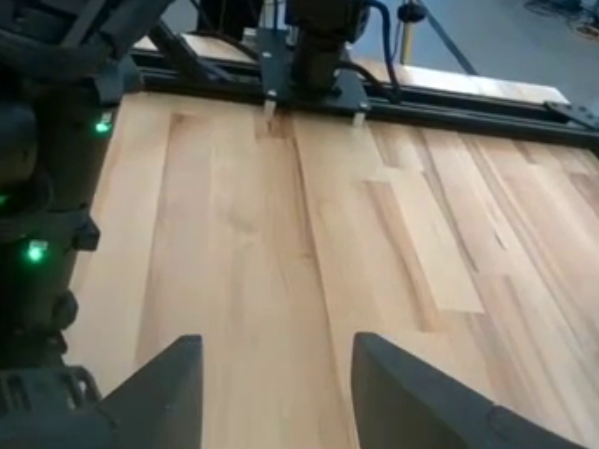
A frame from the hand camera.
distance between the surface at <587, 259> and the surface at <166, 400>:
22.6 inches
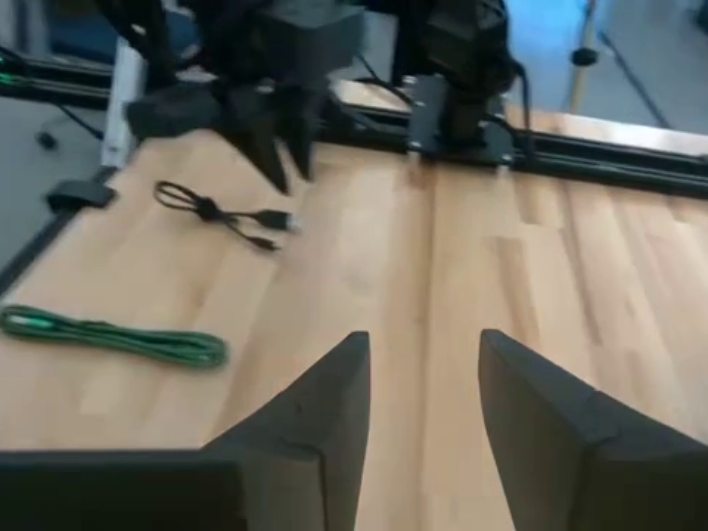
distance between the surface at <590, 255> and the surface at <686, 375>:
5.6 inches
